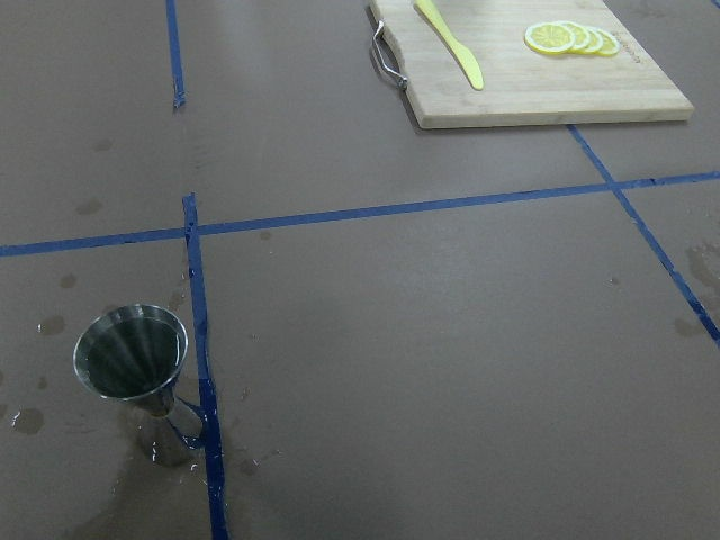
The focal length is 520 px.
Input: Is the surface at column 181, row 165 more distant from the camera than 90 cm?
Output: nope
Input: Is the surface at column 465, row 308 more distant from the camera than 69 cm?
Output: nope
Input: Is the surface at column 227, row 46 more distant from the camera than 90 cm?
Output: nope
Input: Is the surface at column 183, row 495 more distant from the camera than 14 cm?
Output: yep
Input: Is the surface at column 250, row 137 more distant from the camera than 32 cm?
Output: yep
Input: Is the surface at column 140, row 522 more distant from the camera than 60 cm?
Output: nope
